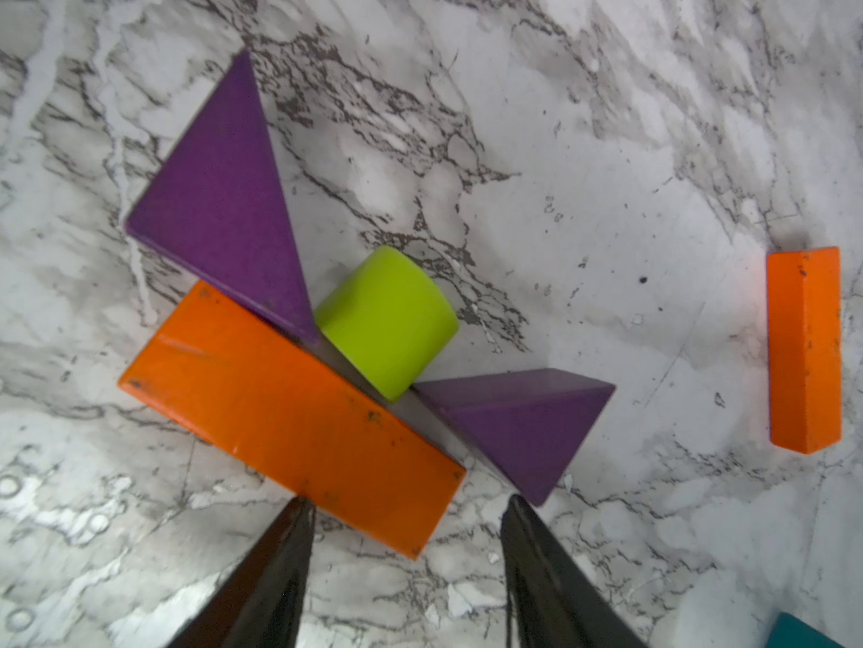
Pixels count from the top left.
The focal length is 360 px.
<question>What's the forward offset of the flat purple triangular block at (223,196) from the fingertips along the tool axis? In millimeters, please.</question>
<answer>About 11 millimeters</answer>
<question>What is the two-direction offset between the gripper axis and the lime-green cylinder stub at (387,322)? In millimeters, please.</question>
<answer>7 millimeters left / 43 millimeters up</answer>
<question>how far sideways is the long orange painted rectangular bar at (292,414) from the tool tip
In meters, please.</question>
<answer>0.030 meters left</answer>
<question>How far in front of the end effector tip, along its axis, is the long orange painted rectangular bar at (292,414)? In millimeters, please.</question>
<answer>About 8 millimeters</answer>
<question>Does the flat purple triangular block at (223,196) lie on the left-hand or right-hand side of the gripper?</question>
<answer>Left</answer>
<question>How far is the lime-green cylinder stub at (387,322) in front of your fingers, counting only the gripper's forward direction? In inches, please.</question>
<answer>About 0.9 inches</answer>
